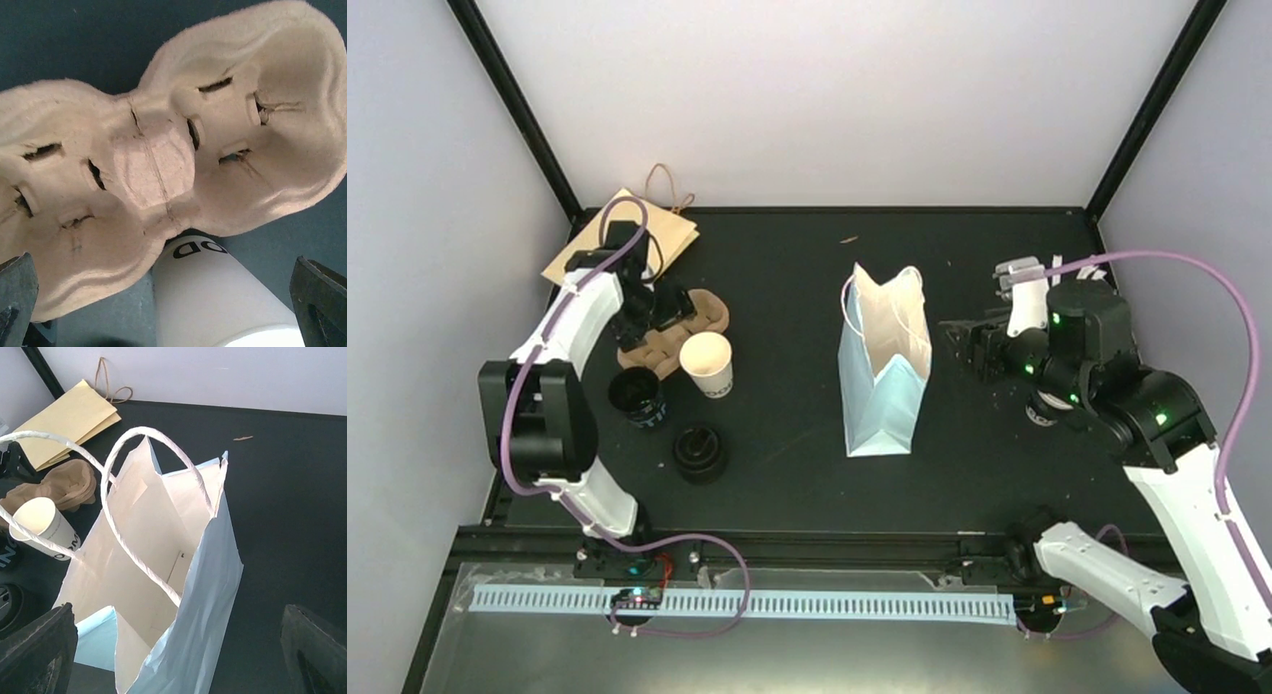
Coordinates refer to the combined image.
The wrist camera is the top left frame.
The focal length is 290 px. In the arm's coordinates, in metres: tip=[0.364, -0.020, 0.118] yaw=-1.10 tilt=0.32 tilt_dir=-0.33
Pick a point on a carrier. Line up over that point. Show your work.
Carrier: at (147, 159)
Where the gripper would land: (142, 219)
Error right in the image ≈ 0.002 m
Error up in the image ≈ 0.032 m
Image right, in the arm's axes = (cos(yaw), sin(yaw)) = (cos(-1.10), sin(-1.10)) = (0.454, -0.891)
Image up, in the arm's axes = (-sin(yaw), cos(yaw)) = (0.891, 0.454)
Move = error right · image right + error up · image up = 0.002 · (0.454, -0.891) + 0.032 · (0.891, 0.454) = (0.029, 0.013) m
New position = tip + move = (0.364, -0.020) + (0.029, 0.013) = (0.393, -0.007) m
Length of the move = √(0.029² + 0.013²) = 0.032 m
Lined up before the move (within 0.02 m)? 0.032 ≥ 0.02, so no
